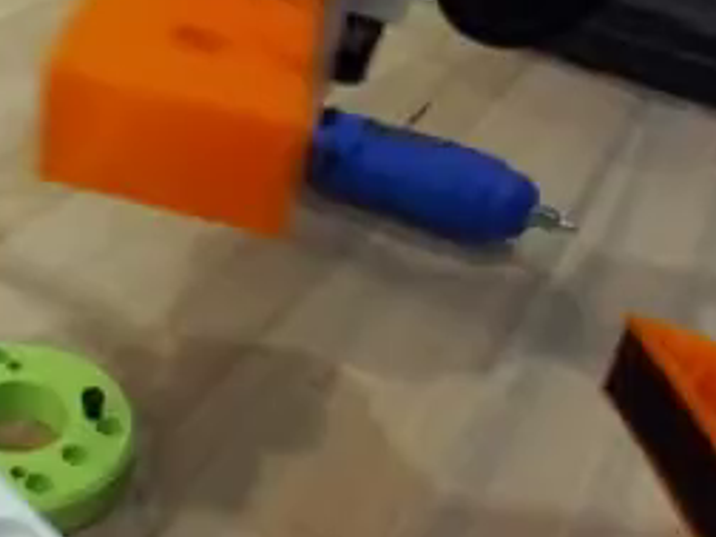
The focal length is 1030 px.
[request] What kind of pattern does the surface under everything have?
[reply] Tan and brown patches, like wood planks
[request] Checking: how far is the round light-green disc at x=24, y=427 from my camera right now? In centimetres, please.
[reply] About 35.5 cm
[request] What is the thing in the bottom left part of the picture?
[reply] It's a round, light-green piece with a big hole in the middle and smaller holes around it.
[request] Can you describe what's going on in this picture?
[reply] A blue tool with a thin metal tip lies on a tan surface, partly hidden behind a blurry orange block-like part. A round green piece with holes in it sits at the lower left, and another orange part with a dark inner face pokes in at the right. Some black objects are visible along the top edge.
